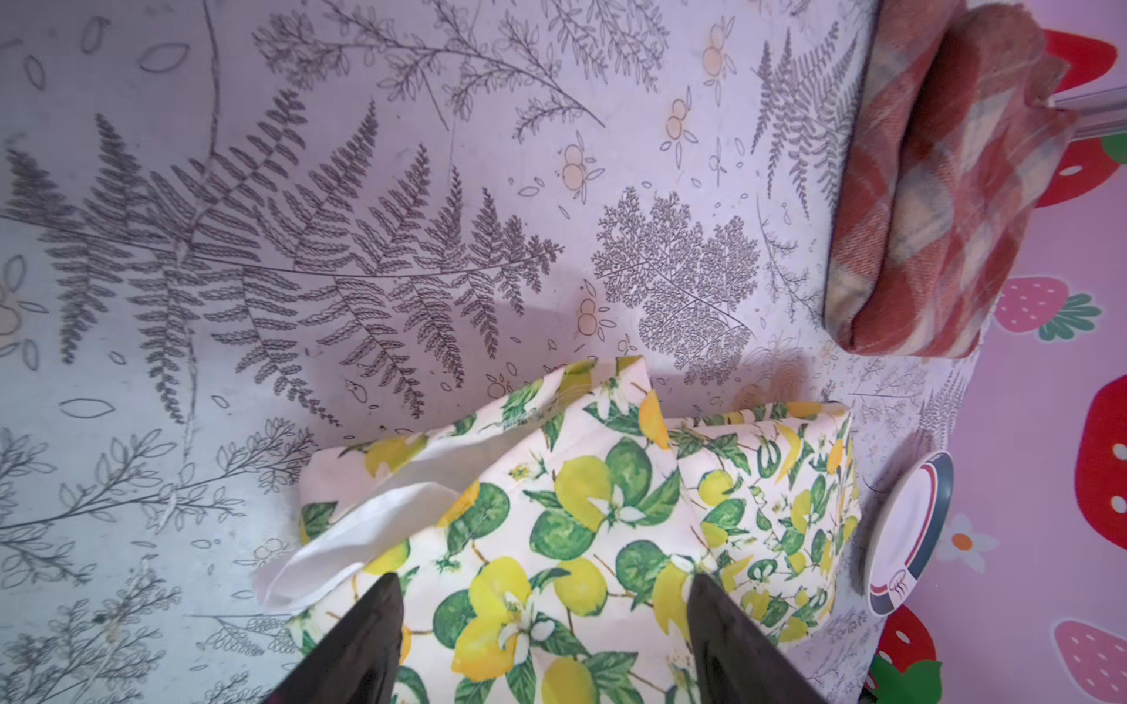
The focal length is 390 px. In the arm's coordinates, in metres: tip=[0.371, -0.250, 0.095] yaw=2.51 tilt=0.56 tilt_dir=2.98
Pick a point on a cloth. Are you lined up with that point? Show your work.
Cloth: pixel (608, 502)
Going straight down, the gripper lands at: (472, 498)
Offset right in the image ≈ 0.049 m
Offset up in the image ≈ -0.009 m
Image right, in the arm's axes = (cos(yaw), sin(yaw)) = (cos(2.51), sin(2.51)) = (-0.807, 0.590)
Image up, in the arm's axes = (-sin(yaw), cos(yaw)) = (-0.590, -0.807)
Move = offset right * image right + offset up * image up = 0.049 * (-0.807, 0.590) + (-0.009) * (-0.590, -0.807) = (-0.034, 0.036) m
Goal = tip + move = (0.371, -0.250) + (-0.034, 0.036) = (0.337, -0.214) m
Length of the move = sqrt((-0.034)^2 + 0.036^2) = 0.050 m
Lined up (within 0.02 m)? 0.050 >= 0.02, so no
